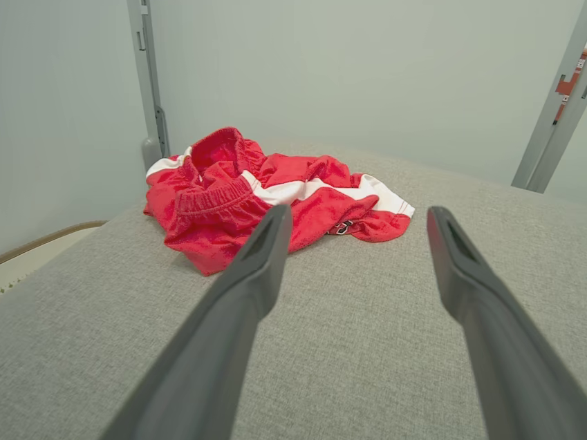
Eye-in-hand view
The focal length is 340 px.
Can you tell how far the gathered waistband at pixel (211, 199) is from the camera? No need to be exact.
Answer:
Roughly 11 in
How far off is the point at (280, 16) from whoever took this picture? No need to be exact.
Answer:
Roughly 29 in
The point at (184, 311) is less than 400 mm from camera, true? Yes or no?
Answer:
Yes
